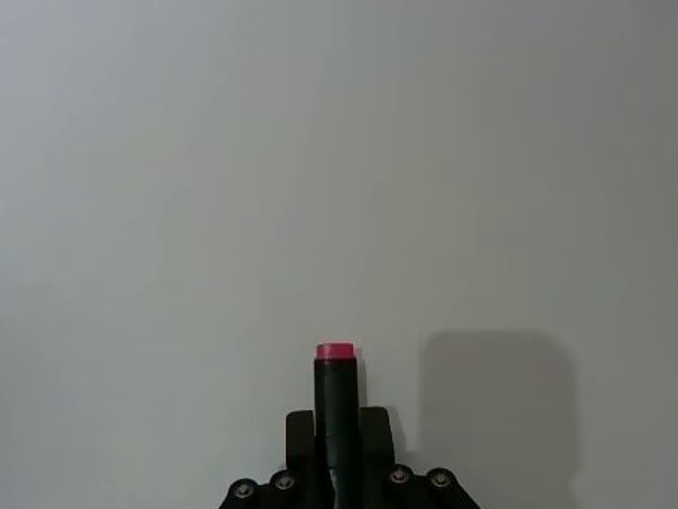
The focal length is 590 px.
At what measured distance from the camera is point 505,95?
239 mm

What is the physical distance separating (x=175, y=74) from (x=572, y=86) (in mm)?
162

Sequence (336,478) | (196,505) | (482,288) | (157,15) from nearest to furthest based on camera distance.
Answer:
(336,478) < (196,505) < (482,288) < (157,15)

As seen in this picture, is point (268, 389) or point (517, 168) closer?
point (268, 389)

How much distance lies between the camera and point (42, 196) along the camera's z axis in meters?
0.22

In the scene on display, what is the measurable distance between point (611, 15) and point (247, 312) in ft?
0.64

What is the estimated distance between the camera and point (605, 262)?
0.22m

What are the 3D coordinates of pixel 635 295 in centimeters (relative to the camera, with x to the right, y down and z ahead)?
(10.8, 1.5, 21.8)

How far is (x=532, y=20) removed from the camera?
249mm

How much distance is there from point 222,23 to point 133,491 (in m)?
0.18

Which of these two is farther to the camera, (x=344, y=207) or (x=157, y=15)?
(x=157, y=15)

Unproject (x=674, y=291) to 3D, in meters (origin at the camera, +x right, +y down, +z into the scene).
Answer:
(0.123, 0.013, 0.219)

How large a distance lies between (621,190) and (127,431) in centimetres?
20.2

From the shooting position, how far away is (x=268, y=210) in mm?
222

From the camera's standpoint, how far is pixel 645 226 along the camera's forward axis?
0.740 feet

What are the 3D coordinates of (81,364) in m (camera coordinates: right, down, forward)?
(-0.091, 0.039, 0.204)

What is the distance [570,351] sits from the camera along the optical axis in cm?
21.2

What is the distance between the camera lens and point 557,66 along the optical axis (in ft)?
0.80

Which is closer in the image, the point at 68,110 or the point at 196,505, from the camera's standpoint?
the point at 196,505

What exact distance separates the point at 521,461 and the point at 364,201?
0.351ft

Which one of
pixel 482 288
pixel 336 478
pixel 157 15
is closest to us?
pixel 336 478

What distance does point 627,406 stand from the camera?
207 mm
